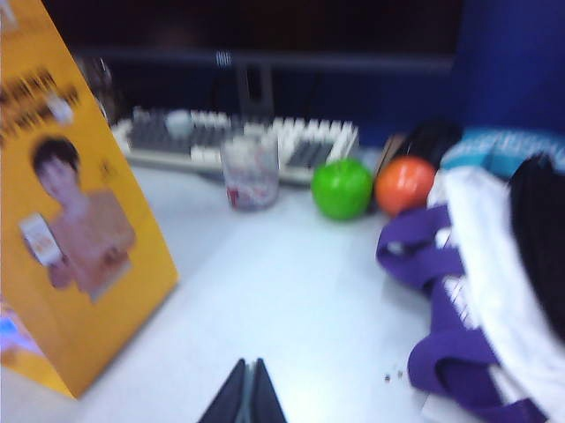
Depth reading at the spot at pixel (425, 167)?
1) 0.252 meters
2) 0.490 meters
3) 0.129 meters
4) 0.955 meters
2
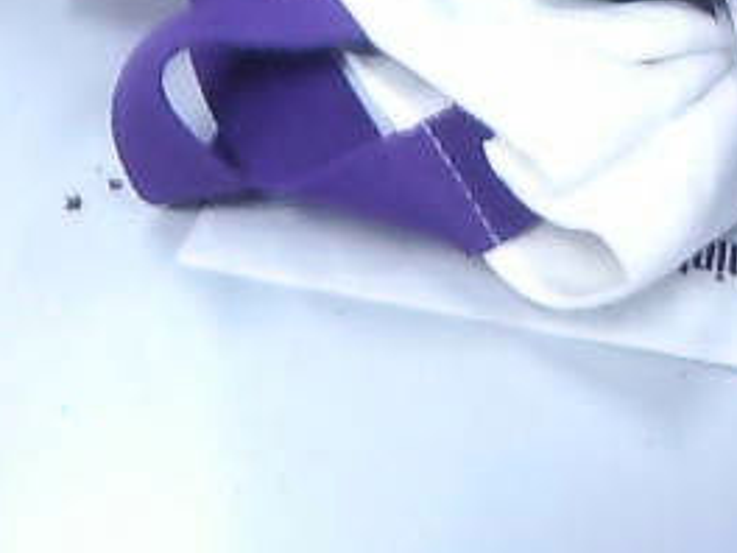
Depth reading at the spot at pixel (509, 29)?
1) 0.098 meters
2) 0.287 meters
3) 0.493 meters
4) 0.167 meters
2
